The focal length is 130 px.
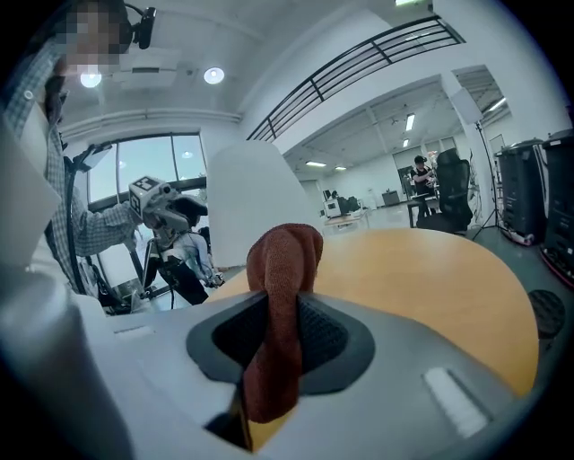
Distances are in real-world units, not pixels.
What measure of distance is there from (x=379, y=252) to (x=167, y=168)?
15.374ft

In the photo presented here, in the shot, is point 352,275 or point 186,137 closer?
point 352,275

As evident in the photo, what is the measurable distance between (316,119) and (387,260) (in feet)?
9.24

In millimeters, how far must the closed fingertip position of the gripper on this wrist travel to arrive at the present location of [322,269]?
414

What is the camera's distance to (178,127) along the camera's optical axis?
2829 millimetres

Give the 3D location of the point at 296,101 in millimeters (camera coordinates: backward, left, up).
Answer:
(-2365, -245, 2782)

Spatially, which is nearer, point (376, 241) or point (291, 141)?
point (376, 241)

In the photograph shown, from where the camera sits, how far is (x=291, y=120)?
2622 mm

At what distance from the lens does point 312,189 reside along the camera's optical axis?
5.88 meters

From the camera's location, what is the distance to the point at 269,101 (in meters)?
2.85

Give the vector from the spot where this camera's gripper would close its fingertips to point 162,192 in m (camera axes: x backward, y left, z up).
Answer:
(-0.133, 0.272, 0.129)

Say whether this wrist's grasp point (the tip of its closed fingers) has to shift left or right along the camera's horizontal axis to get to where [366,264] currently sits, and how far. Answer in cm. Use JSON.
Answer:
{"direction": "right", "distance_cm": 27.6}

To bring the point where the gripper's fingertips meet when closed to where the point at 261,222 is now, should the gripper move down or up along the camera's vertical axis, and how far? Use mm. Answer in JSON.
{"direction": "up", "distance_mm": 57}

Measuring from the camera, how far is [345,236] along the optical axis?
29.39 inches

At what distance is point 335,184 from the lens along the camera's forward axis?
20.540 ft

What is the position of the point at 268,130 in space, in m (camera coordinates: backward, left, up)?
(-3.142, 0.446, 2.533)

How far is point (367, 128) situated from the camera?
2.47 meters

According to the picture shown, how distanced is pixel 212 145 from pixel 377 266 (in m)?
4.75

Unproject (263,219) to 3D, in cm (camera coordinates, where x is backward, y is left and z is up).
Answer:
(-15.0, 2.5, 0.7)

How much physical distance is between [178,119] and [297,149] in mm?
3827

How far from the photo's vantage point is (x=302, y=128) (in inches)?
95.28

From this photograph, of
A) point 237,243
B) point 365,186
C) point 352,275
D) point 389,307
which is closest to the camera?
point 237,243

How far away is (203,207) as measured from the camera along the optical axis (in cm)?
28.2

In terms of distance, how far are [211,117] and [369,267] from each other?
5.34 metres

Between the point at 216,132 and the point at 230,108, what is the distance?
3.143 feet

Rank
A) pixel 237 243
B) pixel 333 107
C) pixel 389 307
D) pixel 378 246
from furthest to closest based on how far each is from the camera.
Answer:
1. pixel 333 107
2. pixel 378 246
3. pixel 389 307
4. pixel 237 243
